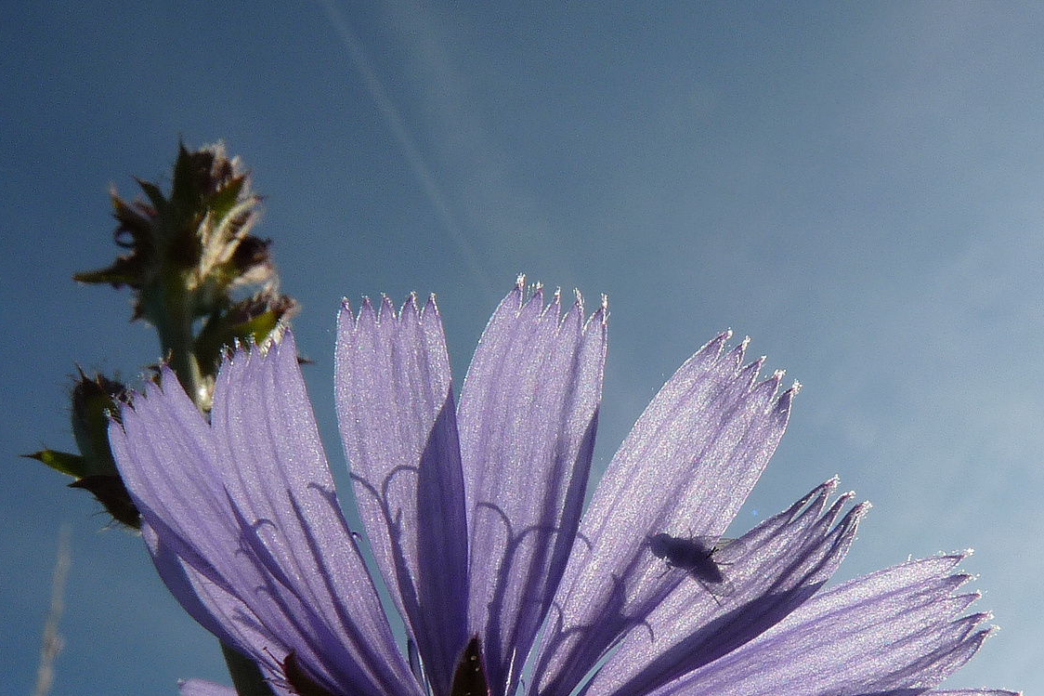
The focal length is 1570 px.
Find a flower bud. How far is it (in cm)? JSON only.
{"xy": [198, 264], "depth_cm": 7.1}
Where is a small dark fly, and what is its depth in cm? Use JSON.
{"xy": [699, 558], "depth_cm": 6.2}
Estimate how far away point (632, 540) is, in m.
0.062
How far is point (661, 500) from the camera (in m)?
0.062
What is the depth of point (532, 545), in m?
0.063
